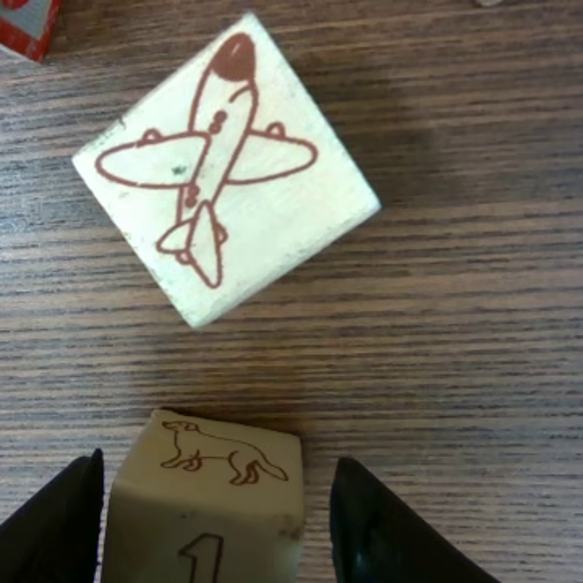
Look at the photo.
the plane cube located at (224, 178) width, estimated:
2.9 cm
